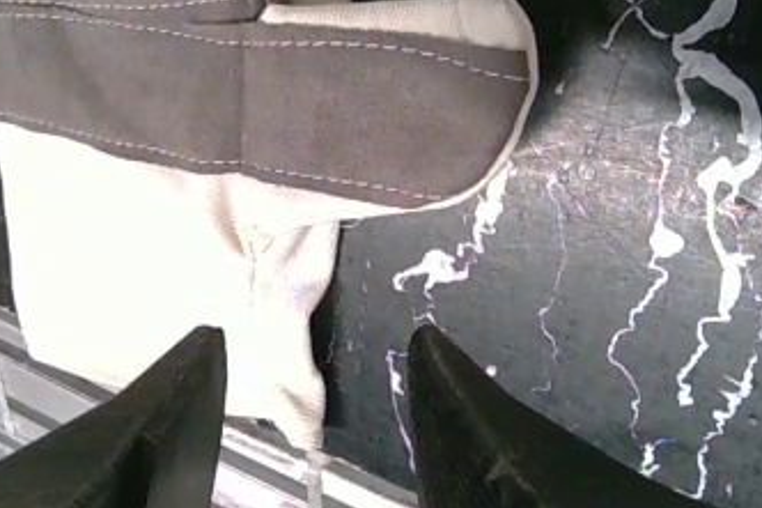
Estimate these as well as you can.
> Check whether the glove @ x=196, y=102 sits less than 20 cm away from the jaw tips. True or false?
true
